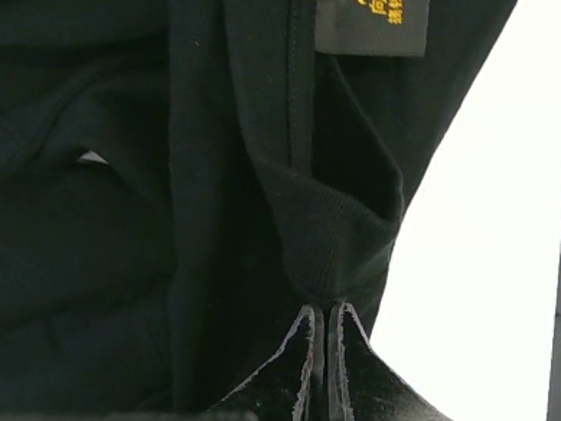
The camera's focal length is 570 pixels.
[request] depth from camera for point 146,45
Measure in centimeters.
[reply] 22.4cm.
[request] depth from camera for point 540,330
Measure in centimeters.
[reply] 23.5cm.
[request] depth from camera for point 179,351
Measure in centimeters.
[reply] 22.6cm.
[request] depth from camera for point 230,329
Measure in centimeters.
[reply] 22.7cm.
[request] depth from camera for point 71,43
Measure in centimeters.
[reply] 22.2cm.
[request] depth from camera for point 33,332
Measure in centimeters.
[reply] 24.2cm.
